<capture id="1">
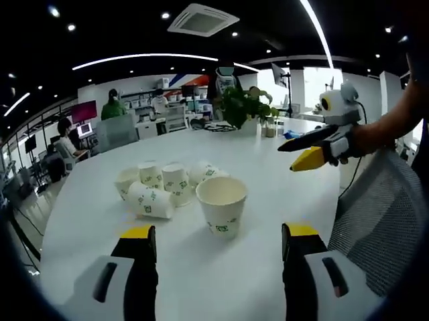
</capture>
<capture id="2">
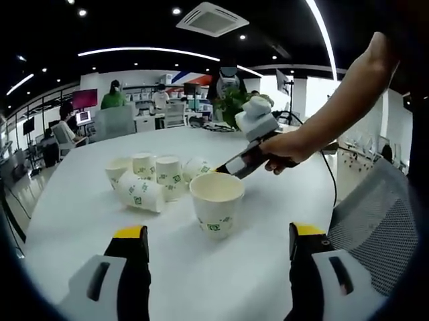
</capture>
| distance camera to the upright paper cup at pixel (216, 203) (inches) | 6.1 |
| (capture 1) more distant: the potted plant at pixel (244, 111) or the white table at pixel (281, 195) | potted plant |
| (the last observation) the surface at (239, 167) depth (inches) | 9.2 |
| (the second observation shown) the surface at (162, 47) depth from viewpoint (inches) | 99.8 |
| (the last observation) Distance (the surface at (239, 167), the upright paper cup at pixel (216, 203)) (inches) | 3.7 |
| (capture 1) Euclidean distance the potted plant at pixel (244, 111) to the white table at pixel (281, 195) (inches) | 23.0 |
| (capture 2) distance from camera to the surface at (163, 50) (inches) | 103.8 |
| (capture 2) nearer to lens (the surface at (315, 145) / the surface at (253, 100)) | surface at (315, 145) |
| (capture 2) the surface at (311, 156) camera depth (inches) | 22.8 |
